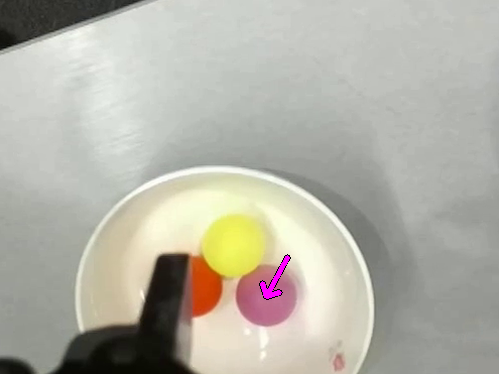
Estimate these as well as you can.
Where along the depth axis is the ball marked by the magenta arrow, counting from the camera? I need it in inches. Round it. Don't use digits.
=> Eighteen inches
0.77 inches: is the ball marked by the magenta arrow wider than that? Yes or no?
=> Yes
